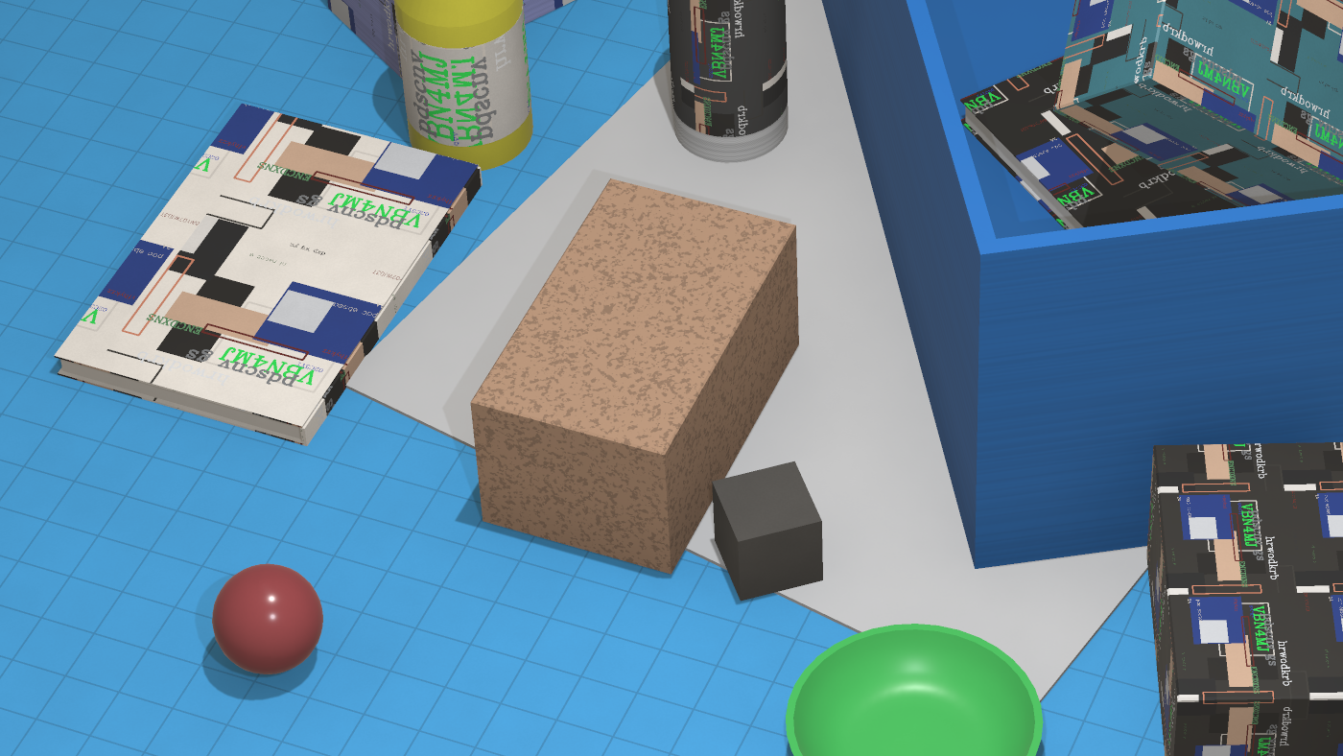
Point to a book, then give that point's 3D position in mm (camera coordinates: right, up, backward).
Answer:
[270,273], at (-170, 44, -1757)

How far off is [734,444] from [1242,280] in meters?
0.24

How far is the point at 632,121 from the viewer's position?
6.010 ft

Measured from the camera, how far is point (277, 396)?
1704 millimetres

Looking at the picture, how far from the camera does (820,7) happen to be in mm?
1883

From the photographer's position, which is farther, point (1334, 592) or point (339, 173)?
point (339, 173)

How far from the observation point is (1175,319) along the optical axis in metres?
1.55

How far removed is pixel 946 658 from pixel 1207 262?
0.18 metres

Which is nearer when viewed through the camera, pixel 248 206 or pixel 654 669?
pixel 654 669

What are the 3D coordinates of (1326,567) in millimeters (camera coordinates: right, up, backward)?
(244, -71, -1541)

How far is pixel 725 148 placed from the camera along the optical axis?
71.02 inches

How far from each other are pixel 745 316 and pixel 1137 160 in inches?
8.90

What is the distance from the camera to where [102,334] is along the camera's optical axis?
5.691 ft

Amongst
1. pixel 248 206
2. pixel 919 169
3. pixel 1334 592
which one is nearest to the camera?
pixel 1334 592

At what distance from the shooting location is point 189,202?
1.79m

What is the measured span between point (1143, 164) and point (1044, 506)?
0.22 m

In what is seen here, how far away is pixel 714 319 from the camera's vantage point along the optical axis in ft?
5.38

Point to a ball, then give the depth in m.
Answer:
[268, 619], 1.582 m

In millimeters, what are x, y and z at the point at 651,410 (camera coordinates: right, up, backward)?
(-8, -12, -1606)
